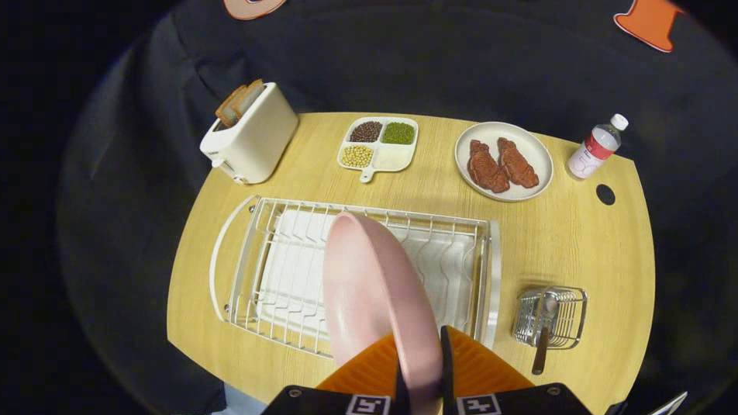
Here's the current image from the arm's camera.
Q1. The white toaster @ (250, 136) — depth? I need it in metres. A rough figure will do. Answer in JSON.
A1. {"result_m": 0.41}

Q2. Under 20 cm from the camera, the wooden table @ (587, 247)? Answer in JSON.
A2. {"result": false}

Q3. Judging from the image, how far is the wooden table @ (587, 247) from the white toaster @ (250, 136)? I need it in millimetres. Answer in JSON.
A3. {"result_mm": 653}

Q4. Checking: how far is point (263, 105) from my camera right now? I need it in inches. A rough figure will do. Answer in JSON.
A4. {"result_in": 17}

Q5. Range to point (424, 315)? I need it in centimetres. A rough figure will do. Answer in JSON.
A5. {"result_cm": 10}

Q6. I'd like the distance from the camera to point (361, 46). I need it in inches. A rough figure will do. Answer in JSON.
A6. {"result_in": 18}

